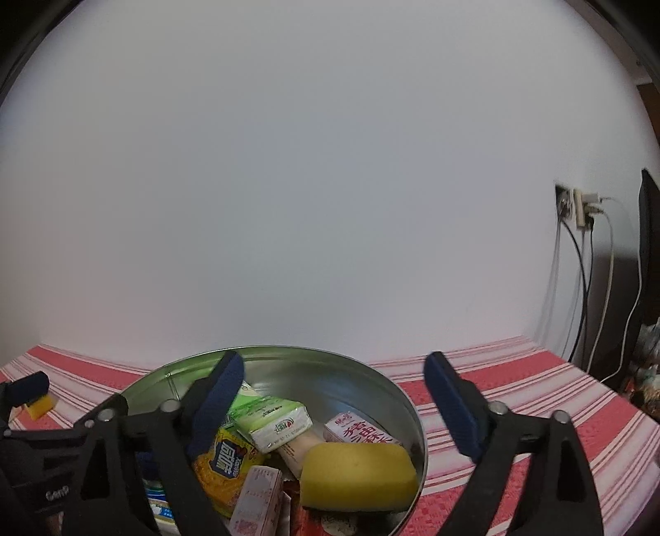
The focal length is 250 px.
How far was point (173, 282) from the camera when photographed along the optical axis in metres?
0.325

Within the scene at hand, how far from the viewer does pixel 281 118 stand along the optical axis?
0.896 feet

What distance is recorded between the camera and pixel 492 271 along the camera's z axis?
35.3cm

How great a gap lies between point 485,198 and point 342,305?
0.271 m

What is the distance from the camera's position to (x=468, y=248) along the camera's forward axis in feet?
1.121

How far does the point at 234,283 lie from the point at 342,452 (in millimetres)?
268

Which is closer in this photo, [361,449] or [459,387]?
[459,387]

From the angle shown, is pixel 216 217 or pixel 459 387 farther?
pixel 216 217

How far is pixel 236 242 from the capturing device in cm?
31.9

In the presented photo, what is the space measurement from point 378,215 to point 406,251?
0.066 meters

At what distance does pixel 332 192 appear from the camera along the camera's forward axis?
12.24 inches

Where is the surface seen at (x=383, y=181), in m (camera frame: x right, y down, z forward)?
(0.069, -0.125, 0.309)

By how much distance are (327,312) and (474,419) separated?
0.991 ft

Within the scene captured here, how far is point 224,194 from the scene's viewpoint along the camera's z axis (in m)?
0.299

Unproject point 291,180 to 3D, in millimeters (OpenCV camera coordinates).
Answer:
(-51, -123, 302)

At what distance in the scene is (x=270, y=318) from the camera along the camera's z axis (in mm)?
351
